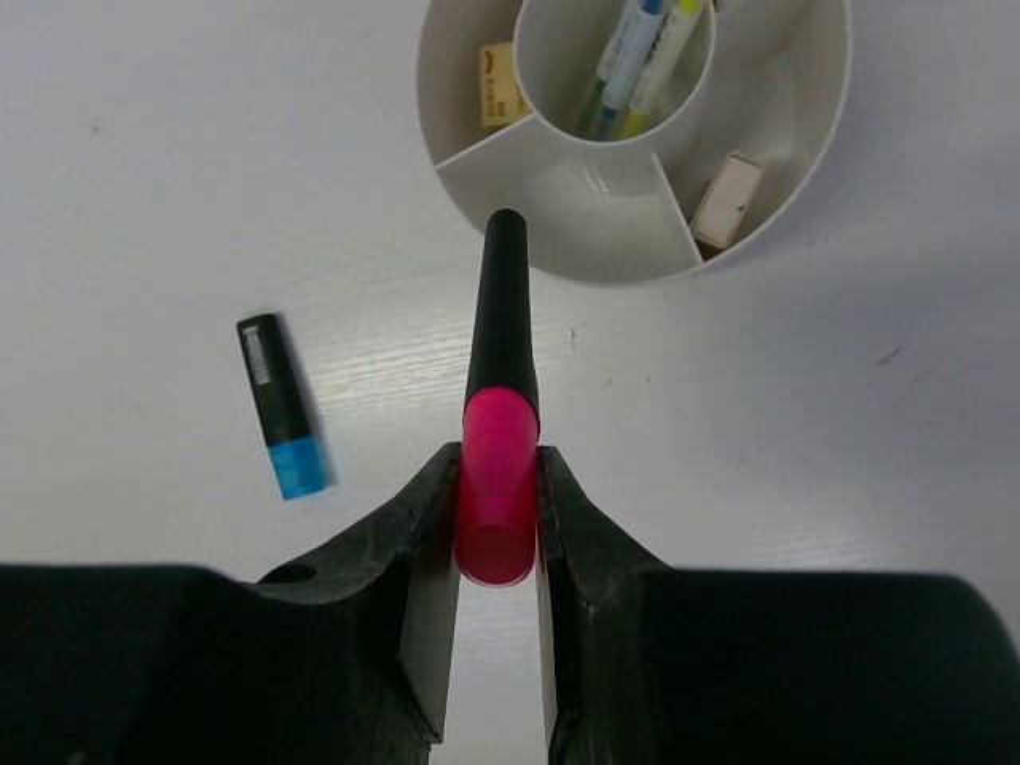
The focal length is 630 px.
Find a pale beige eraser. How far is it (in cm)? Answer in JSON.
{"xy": [725, 200], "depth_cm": 21.9}
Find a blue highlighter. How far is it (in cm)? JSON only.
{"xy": [284, 407], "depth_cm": 34.6}
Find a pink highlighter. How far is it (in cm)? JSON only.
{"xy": [498, 431], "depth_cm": 12.6}
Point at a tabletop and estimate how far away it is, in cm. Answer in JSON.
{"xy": [160, 192], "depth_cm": 36.2}
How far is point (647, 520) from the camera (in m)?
0.323
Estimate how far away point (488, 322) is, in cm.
15.4
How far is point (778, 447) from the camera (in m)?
0.306
